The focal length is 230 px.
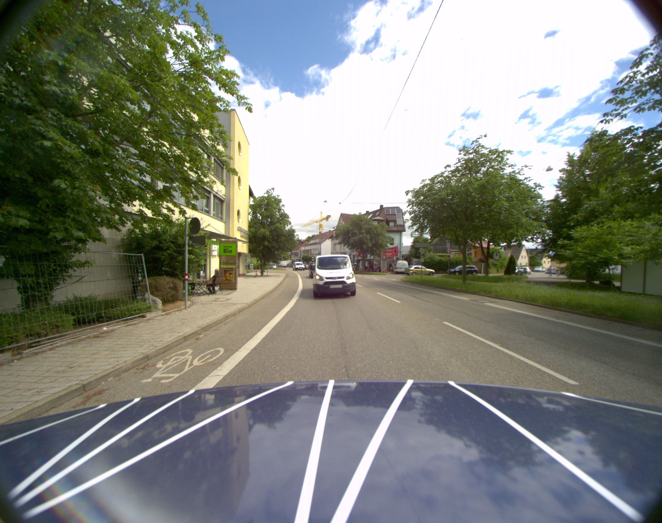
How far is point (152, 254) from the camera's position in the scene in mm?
8976

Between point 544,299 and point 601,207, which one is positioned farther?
point 544,299

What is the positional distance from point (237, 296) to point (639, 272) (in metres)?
22.1

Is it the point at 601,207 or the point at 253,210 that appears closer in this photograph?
the point at 601,207

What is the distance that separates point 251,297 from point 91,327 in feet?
19.6

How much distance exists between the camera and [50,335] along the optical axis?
4686 millimetres

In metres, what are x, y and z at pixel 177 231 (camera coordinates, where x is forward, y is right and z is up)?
(9.21, -6.13, 1.28)

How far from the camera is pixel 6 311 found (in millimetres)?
5752

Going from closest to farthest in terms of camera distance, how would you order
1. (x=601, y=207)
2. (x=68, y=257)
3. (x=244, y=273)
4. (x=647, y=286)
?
(x=68, y=257), (x=601, y=207), (x=647, y=286), (x=244, y=273)

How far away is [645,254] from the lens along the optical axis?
11.3 meters

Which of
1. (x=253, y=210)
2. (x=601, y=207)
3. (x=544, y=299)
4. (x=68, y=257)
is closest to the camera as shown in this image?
(x=68, y=257)

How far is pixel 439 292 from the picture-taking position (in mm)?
13306

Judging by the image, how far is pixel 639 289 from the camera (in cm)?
1289

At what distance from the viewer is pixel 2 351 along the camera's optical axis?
395 cm

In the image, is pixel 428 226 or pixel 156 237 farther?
pixel 428 226

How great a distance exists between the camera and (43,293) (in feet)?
16.3

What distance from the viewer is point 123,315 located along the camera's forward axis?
21.9ft

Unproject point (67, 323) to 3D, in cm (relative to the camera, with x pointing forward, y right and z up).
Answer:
(501, -572, -129)

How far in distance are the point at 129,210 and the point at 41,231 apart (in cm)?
225

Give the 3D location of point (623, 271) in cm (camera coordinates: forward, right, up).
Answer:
(1355, 1699, -45)

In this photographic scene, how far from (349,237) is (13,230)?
3342 centimetres

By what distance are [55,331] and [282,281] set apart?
54.9 feet

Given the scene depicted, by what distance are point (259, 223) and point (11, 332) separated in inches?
909
